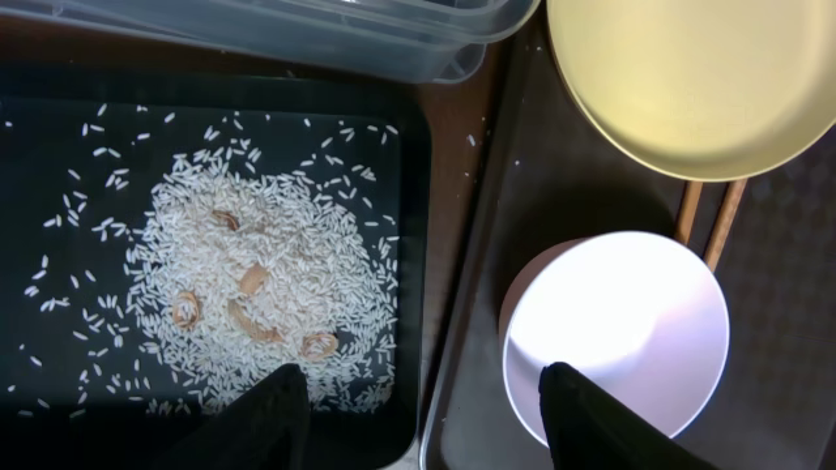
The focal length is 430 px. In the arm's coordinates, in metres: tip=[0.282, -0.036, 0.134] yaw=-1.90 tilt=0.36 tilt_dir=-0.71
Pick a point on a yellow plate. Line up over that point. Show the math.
Yellow plate: at (700, 76)
Going straight down, the gripper lands at: (383, 265)
Offset right in the image ≈ 0.178 m
Offset up in the image ≈ 0.107 m
Image right, in the arm's axes = (cos(yaw), sin(yaw)) = (cos(-1.90), sin(-1.90)) = (-0.323, -0.946)
Image up, in the arm's axes = (-sin(yaw), cos(yaw)) = (0.946, -0.323)
Move = offset right × image right + offset up × image up = 0.178 × (-0.323, -0.946) + 0.107 × (0.946, -0.323) = (0.044, -0.203) m
Target = tip + move = (0.282, -0.036) + (0.044, -0.203) = (0.326, -0.239) m
Distance to move = √(0.044² + (-0.203)²) = 0.208 m
Lined up before moving (within 0.02 m)? 0.208 ≥ 0.02, so no
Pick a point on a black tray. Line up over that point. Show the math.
Black tray: at (54, 97)
Going straight down, the gripper lands at: (383, 265)
Offset right in the image ≈ -0.157 m
Offset up in the image ≈ 0.084 m
Image right, in the arm's axes = (cos(yaw), sin(yaw)) = (cos(-1.90), sin(-1.90)) = (-0.323, -0.946)
Image up, in the arm's axes = (-sin(yaw), cos(yaw)) = (0.946, -0.323)
Move = offset right × image right + offset up × image up = -0.157 × (-0.323, -0.946) + 0.084 × (0.946, -0.323) = (0.130, 0.121) m
Target = tip + move = (0.282, -0.036) + (0.130, 0.121) = (0.412, 0.085) m
Distance to move = √(0.130² + 0.121²) = 0.178 m
Lined up before moving (within 0.02 m)? 0.178 ≥ 0.02, so no
